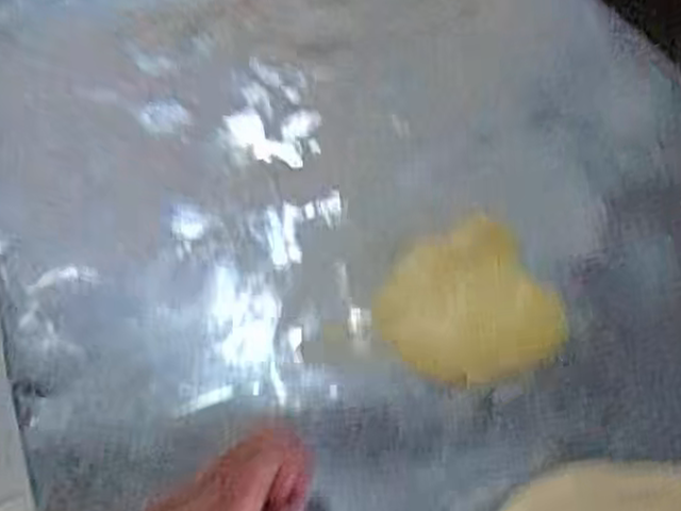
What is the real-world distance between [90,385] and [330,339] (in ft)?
0.561

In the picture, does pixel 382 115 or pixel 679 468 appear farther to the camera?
pixel 382 115

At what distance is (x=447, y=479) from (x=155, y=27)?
63.9 centimetres

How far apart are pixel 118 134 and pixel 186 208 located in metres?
0.188

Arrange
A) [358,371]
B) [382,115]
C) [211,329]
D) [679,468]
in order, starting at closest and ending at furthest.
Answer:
[679,468] → [358,371] → [211,329] → [382,115]

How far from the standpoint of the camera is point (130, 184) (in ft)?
2.715

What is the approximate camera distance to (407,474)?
50.5 cm

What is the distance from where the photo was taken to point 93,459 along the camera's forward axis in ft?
1.888

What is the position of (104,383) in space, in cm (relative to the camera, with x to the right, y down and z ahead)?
(-16.5, 9.2, 60.4)

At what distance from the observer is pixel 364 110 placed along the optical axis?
0.920 meters

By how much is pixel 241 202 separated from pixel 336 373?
0.203 m

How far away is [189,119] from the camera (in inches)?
31.72

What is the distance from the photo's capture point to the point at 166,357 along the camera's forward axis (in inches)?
24.20

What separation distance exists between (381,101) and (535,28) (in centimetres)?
18.8

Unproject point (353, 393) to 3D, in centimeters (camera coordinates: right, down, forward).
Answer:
(1.0, 9.3, 54.7)

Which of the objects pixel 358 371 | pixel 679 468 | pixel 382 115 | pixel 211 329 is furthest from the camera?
pixel 382 115

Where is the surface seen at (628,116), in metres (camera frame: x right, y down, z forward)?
(0.307, -0.150, 0.835)

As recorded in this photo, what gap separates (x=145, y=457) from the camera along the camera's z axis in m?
0.569

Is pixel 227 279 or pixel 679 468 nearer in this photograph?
pixel 679 468

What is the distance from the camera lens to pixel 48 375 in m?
0.616

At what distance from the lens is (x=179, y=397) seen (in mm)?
590

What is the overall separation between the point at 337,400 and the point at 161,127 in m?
0.393

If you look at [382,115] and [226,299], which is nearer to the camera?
[226,299]
